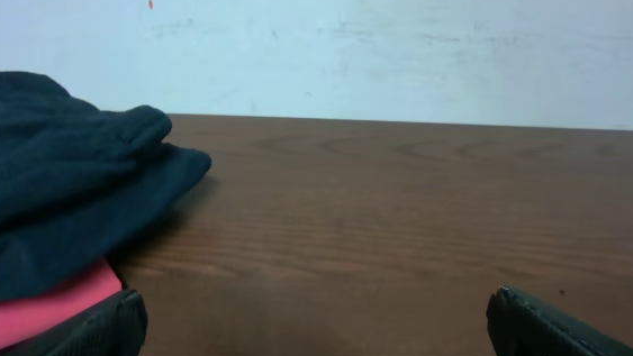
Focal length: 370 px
1. Find the left/right offset of the black cloth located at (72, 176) relative to the tips of the gripper. Answer in a sentence.
The lateral offset of the black cloth from the gripper fingertips is 6.9 inches left.
2. if the hand moves 13 inches straight ahead, does it still fall short of the black cloth
(yes/no)
no
